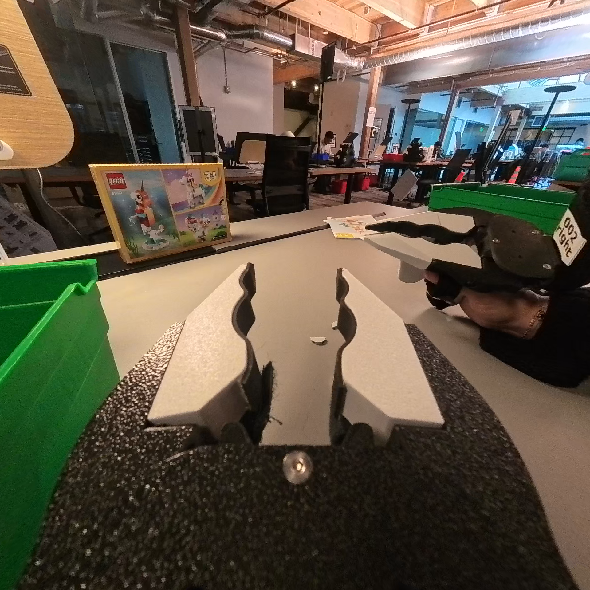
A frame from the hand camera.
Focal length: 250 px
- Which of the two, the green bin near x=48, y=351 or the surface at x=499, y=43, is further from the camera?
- The surface at x=499, y=43
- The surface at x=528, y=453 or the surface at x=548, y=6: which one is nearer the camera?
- The surface at x=528, y=453
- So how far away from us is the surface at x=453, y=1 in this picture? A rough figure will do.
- 4.5 meters
